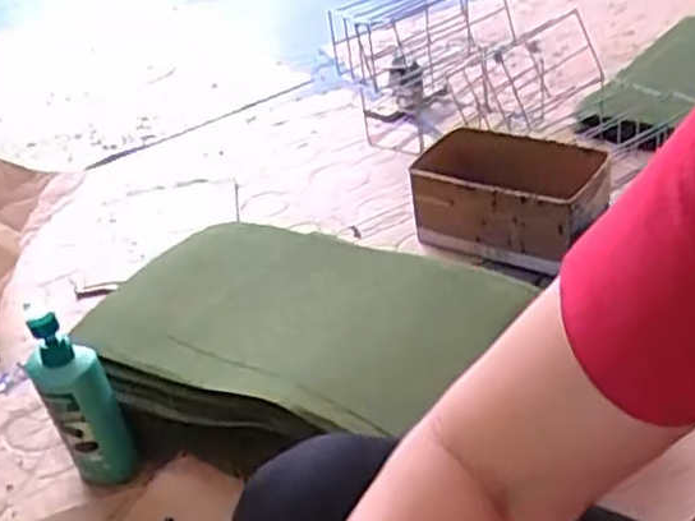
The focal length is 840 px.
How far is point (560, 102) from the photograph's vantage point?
160.3cm

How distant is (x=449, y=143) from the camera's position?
1404 millimetres

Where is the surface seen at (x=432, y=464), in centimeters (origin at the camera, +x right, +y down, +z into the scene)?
(3.6, 8.7, 35.9)

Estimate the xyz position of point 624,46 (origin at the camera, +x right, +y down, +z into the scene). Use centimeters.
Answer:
(66.8, -51.7, 200.5)

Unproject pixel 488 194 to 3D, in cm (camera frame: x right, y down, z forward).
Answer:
(21.6, -10.1, 127.8)

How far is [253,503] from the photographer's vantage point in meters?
0.45

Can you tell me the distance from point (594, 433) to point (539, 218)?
3.077 ft

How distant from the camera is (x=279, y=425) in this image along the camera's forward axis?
3.113 ft

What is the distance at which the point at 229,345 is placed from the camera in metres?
1.05

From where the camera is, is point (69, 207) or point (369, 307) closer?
point (369, 307)

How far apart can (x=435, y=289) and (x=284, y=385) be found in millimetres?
248

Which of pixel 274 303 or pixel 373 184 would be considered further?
pixel 373 184

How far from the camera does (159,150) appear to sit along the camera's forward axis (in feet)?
5.93

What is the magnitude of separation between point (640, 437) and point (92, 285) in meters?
1.23

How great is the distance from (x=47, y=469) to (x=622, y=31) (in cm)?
163.3

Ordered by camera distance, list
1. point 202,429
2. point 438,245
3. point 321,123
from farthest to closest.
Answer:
1. point 321,123
2. point 438,245
3. point 202,429

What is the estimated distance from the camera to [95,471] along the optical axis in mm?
1059

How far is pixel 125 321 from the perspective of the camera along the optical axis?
110.3cm

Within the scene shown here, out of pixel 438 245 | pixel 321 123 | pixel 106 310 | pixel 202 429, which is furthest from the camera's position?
pixel 321 123

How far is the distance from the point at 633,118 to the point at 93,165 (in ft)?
3.58

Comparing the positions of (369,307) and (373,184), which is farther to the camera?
(373,184)

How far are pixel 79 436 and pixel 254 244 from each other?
0.36 metres

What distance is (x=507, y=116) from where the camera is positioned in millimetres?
1734
